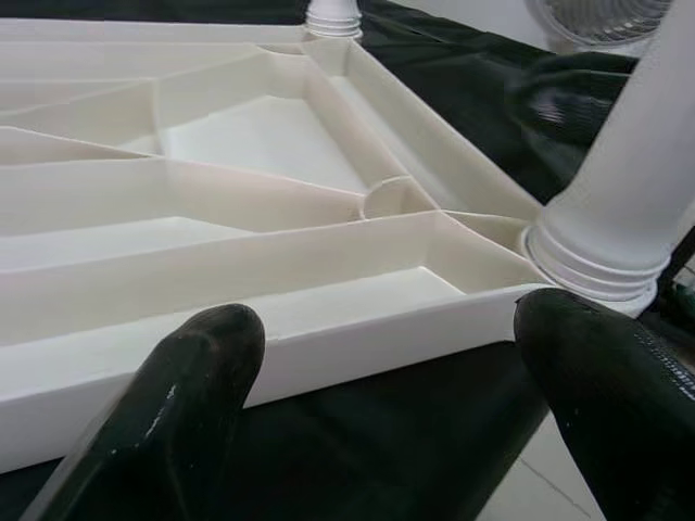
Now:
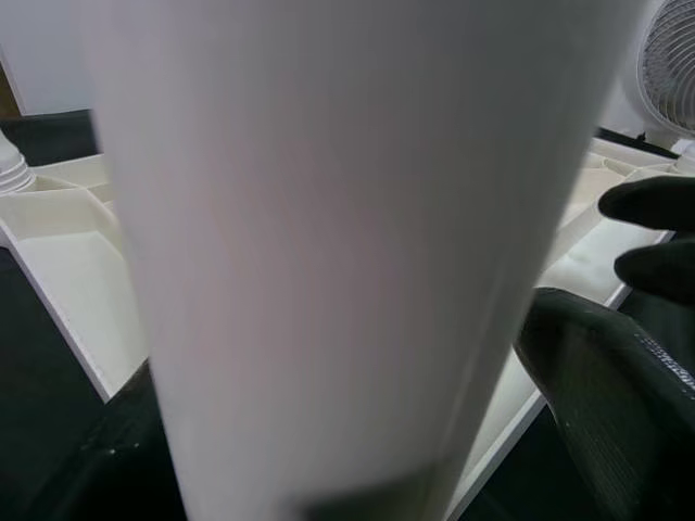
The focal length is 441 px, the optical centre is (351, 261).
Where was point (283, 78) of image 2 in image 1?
out of view
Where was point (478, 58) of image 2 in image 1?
out of view
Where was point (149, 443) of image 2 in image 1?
on the gripper
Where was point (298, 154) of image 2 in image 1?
out of view
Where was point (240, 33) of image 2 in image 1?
out of view
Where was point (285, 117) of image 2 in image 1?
out of view
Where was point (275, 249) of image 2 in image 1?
out of view
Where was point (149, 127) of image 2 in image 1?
out of view
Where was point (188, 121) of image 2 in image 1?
out of view
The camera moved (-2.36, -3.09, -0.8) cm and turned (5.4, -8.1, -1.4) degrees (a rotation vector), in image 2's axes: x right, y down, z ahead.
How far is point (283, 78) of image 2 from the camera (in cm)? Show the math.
Same point in image 1: out of view, so can't triangulate
Depth by eye ≈ 4.2 cm
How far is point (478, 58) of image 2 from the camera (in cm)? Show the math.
Same point in image 1: out of view, so can't triangulate
Depth by eye ≈ 4.3 cm
